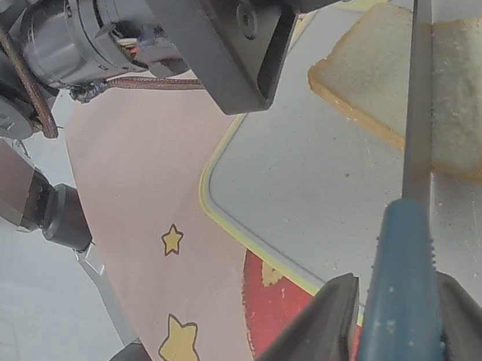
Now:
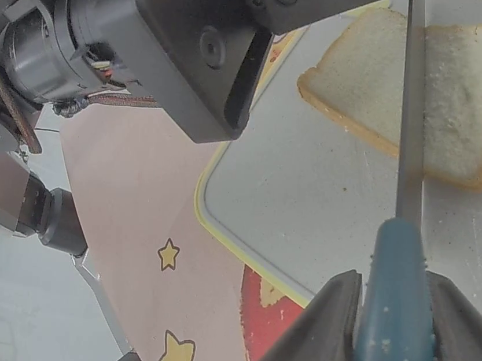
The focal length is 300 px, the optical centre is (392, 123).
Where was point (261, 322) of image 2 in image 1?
[262, 301]
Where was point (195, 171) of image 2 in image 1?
[199, 163]
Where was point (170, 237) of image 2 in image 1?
[174, 223]
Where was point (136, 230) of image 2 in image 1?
[140, 222]
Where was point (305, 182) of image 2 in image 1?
[308, 169]
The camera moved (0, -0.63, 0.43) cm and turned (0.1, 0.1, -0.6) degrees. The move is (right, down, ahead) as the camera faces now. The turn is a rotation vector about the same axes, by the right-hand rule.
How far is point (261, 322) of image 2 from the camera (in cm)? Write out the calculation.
Match in image 1: (262, 301)
Lens distortion: too large to triangulate
Estimated depth ~ 12.3 cm
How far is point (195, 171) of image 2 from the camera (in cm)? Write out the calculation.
Match in image 1: (199, 163)
Lens distortion: too large to triangulate
Estimated depth ~ 17.8 cm
